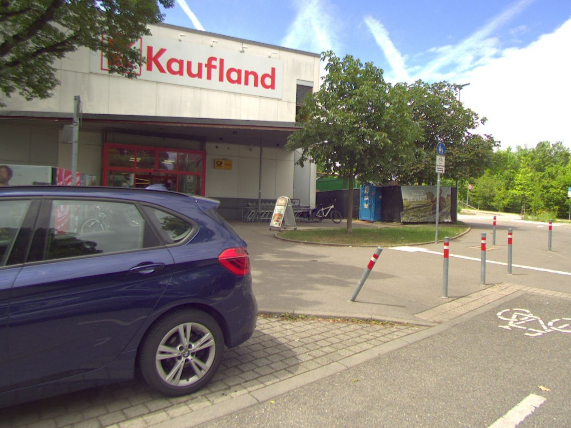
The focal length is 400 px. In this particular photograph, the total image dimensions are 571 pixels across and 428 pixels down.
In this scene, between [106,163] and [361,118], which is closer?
[361,118]

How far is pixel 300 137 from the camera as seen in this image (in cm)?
1480

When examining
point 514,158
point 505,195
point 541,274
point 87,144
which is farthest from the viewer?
point 514,158

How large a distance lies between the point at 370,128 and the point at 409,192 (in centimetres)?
856

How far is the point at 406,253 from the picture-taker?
10.7 meters

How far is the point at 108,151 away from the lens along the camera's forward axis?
2132cm

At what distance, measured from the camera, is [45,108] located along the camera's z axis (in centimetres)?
1989

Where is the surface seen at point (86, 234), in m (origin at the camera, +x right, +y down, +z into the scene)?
(-2.01, 0.20, 4.08)

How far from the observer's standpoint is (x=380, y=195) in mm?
22587

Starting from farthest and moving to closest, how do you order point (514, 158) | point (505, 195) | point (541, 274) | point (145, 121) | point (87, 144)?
point (514, 158)
point (505, 195)
point (87, 144)
point (145, 121)
point (541, 274)

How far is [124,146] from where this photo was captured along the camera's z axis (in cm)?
1963

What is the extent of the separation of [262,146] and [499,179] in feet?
114

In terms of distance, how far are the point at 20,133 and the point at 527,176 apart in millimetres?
48603

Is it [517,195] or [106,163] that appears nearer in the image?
[106,163]

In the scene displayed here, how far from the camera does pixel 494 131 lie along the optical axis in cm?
1987

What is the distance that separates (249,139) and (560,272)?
1662 centimetres

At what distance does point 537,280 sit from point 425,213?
1390cm

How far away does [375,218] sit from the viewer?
74.0 feet

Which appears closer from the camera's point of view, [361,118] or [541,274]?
[541,274]

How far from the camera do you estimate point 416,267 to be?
8802mm

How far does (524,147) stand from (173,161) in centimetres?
4893

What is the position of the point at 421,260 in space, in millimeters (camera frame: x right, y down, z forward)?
(3263, 1067, 9684)

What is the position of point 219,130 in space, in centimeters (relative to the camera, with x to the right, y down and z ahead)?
(-322, -392, 1952)
